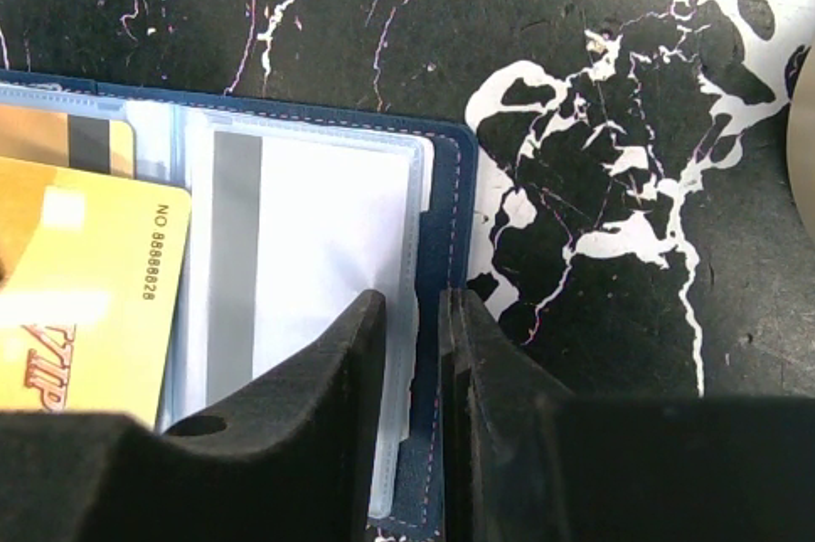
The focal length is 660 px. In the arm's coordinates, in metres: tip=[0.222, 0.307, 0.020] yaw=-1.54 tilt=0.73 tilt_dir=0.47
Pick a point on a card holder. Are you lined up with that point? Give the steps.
Card holder: pixel (349, 199)
Spot straight below the gripper: (417, 297)
Offset right in the image ~ -0.016 m
Offset up in the image ~ 0.022 m
Image right, in the arm's axes = (cos(yaw), sin(yaw)) = (cos(-1.54), sin(-1.54)) = (0.031, -1.000)
Image up, in the arm's axes = (-sin(yaw), cos(yaw)) = (1.000, 0.031)
Move = offset right * image right + offset up * image up = -0.016 * (0.031, -1.000) + 0.022 * (1.000, 0.031) = (0.022, 0.017) m
Target = tip + move = (0.222, 0.307) + (0.022, 0.017) = (0.244, 0.324) m
Length of the move = sqrt(0.022**2 + 0.017**2) = 0.028 m
Lined up (within 0.02 m)? 0.028 >= 0.02, so no
